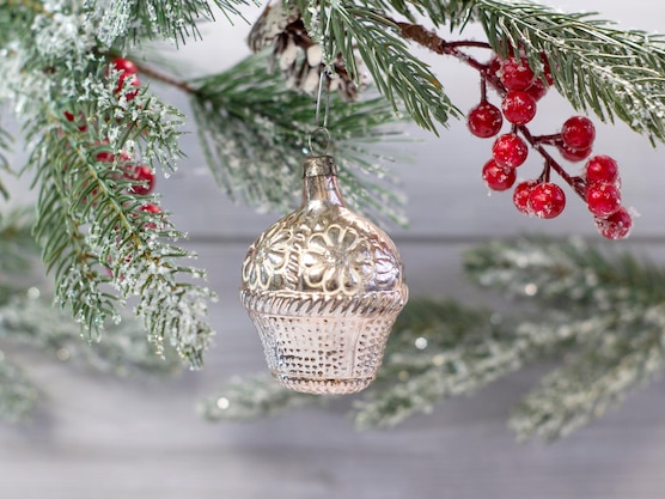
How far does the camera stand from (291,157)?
0.36 metres

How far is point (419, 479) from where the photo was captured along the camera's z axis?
0.75 metres

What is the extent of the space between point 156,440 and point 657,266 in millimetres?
509

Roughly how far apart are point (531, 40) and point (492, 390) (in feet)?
1.76

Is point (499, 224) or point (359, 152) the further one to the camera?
point (499, 224)

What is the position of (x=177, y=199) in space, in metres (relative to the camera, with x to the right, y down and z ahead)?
(-0.15, -0.05, 0.74)

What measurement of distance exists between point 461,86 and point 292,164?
0.41 m

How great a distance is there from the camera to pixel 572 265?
2.19 feet

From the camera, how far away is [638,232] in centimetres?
74

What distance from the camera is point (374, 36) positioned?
0.86ft

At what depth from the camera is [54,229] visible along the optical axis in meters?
0.31

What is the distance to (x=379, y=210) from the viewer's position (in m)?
0.38

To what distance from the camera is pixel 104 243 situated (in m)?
0.28

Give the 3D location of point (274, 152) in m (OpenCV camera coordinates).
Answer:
(-0.03, -0.05, 0.36)

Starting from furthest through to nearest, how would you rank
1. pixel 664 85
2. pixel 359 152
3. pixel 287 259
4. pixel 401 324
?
pixel 401 324 > pixel 359 152 > pixel 287 259 > pixel 664 85

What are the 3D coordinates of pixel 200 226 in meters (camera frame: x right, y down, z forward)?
(-0.13, -0.02, 0.75)

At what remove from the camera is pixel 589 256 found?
0.67 metres

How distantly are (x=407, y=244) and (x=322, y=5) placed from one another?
50 cm

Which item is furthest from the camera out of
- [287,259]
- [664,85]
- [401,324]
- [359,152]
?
[401,324]

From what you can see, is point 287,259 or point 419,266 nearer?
point 287,259

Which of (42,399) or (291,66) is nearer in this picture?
(291,66)

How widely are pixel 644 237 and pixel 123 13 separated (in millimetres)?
608

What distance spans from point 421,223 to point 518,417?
0.68ft
